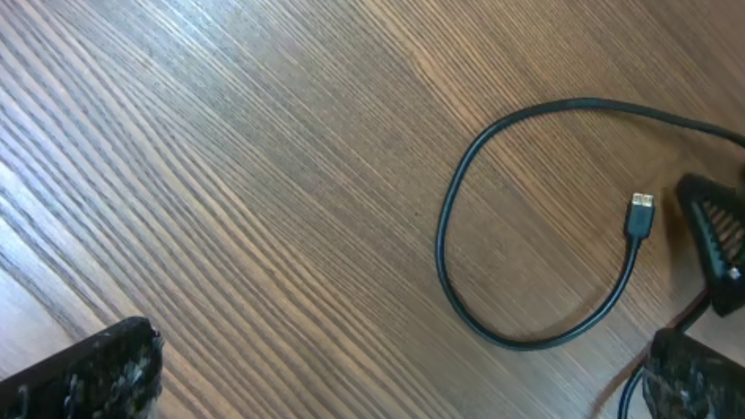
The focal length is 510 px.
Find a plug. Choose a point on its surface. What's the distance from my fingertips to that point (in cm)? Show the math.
Where the fingertips would meet: pixel (403, 350), depth: about 9.5 cm
Plug: pixel (640, 207), depth: about 32.0 cm
Forward = object depth - fingertip depth = 32.0 - 9.5 = 22.5 cm
Right of the fingertips: about 14.6 cm
Down from the fingertips: about -1.0 cm
Straight-line distance = sqrt(forward^2 + right^2 + down^2) = sqrt(22.5^2 + 14.6^2 + (-1.0)^2) = 26.8 cm
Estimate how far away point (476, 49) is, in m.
0.303
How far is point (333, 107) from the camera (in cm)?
29.0
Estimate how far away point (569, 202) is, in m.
0.319
